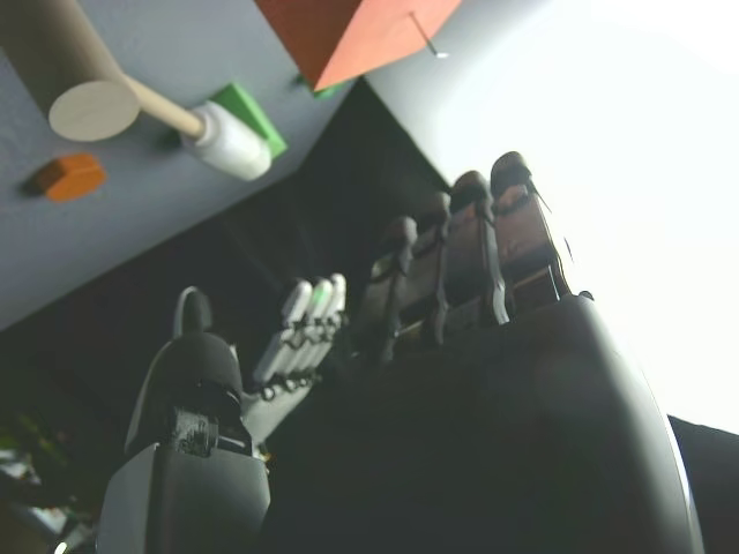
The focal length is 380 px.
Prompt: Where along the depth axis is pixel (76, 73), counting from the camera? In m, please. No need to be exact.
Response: 0.15

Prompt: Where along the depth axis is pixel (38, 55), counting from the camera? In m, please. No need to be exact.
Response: 0.15

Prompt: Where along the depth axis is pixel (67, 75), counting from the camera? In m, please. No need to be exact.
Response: 0.15

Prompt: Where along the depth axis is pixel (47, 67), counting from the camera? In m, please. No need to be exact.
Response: 0.15

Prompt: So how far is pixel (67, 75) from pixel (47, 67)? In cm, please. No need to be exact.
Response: 1

